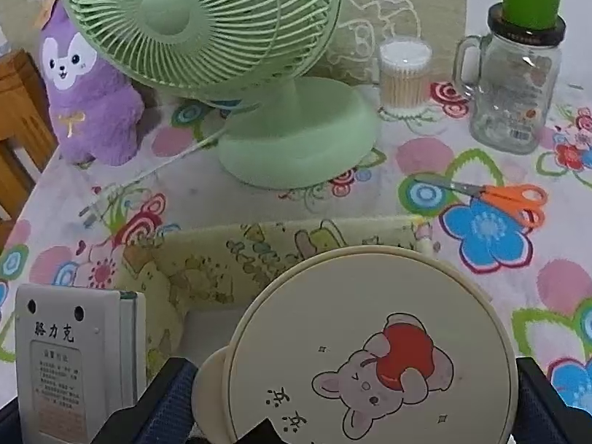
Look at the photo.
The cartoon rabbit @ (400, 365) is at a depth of 10.6 cm.
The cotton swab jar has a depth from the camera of 43.2 cm.
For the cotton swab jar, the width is 5.5 cm.
